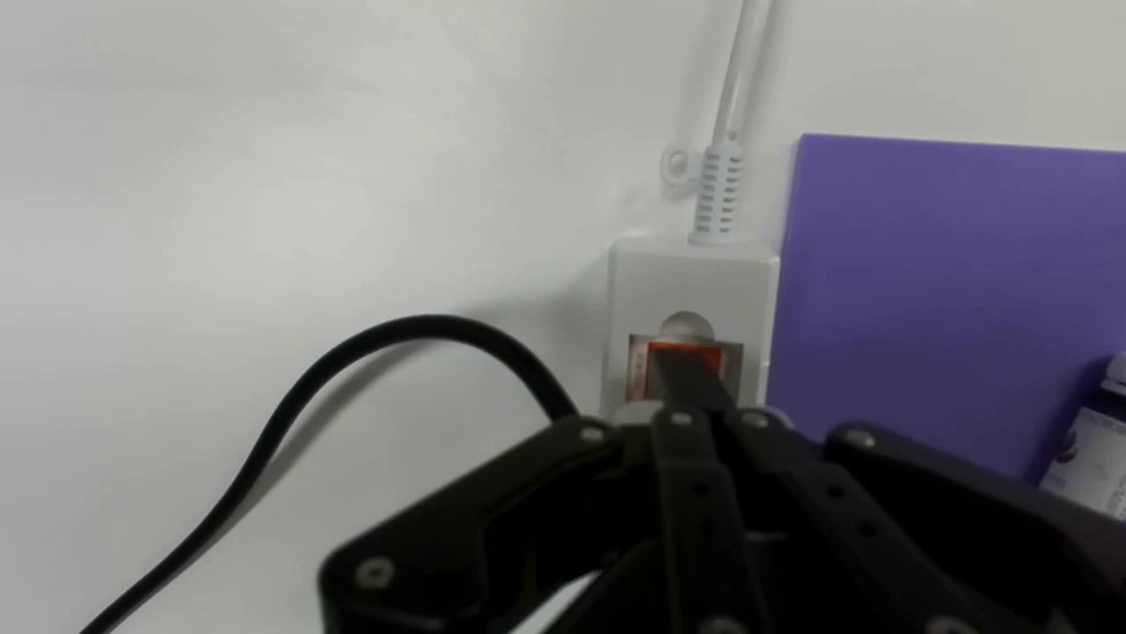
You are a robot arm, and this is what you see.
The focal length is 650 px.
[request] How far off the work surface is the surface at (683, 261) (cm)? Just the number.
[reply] 4.3
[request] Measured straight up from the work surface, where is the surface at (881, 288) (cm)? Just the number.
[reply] 0.0
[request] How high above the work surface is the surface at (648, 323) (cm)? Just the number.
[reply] 4.4
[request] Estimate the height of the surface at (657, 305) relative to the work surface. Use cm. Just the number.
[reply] 4.4
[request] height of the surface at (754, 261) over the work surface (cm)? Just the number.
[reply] 4.4
